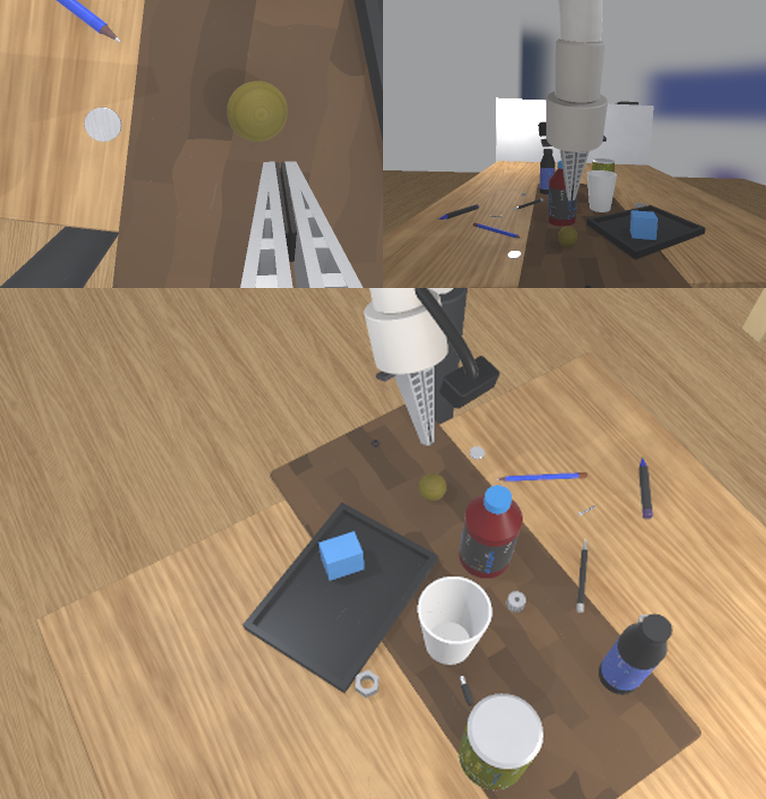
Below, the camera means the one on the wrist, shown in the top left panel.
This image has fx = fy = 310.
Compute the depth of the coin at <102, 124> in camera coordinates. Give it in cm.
About 20.8 centimeters
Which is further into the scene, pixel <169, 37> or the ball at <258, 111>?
Pixel <169, 37>
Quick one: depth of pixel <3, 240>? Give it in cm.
About 128.3 centimeters
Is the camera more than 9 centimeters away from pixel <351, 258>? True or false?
True
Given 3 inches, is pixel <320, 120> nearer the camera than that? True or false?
False
